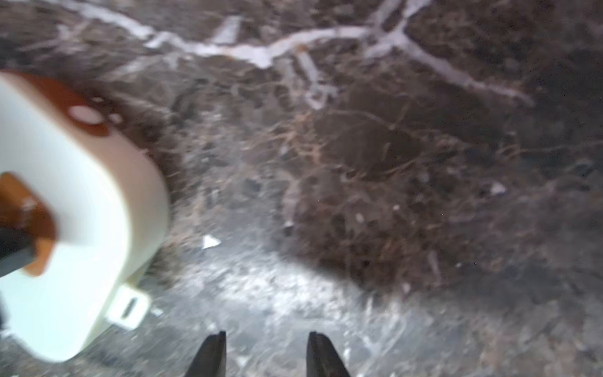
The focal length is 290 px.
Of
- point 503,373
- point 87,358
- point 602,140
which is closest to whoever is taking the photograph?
point 602,140

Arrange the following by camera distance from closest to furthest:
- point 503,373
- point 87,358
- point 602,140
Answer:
point 602,140 → point 503,373 → point 87,358

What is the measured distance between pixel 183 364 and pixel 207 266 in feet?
0.188

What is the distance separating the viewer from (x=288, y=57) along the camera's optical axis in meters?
0.109

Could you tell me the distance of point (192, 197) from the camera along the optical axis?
0.423ft

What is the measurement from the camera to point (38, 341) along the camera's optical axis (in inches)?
5.20

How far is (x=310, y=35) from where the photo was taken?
0.107 meters

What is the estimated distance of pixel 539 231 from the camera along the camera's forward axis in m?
0.107

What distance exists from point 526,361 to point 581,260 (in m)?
0.039

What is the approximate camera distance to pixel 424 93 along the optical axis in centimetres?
10.5

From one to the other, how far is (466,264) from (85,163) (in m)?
0.147

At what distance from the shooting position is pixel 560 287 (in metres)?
0.110

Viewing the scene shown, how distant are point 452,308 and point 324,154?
71mm

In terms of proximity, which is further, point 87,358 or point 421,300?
point 87,358

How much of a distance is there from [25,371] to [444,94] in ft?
0.941

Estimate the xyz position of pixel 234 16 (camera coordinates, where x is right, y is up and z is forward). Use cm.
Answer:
(-2.6, 6.2, 11.0)

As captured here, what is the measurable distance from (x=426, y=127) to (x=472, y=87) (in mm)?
17

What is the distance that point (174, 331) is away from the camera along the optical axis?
146mm

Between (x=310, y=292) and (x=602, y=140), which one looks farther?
(x=310, y=292)

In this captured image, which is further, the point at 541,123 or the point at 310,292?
the point at 310,292

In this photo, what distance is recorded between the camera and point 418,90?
105 millimetres

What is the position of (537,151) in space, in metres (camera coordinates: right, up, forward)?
(0.073, 0.011, 0.103)

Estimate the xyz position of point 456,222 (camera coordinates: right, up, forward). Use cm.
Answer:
(5.4, -1.1, 11.2)
